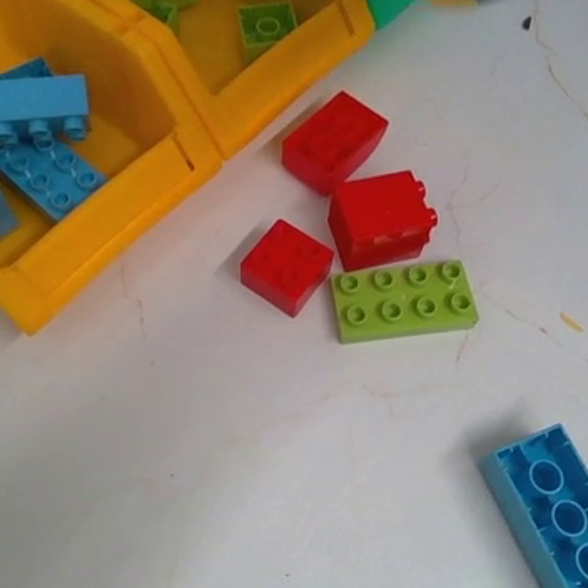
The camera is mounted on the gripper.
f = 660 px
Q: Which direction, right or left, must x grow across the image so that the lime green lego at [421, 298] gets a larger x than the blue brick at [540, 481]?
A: Left
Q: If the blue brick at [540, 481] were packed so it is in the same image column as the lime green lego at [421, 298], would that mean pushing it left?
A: Yes
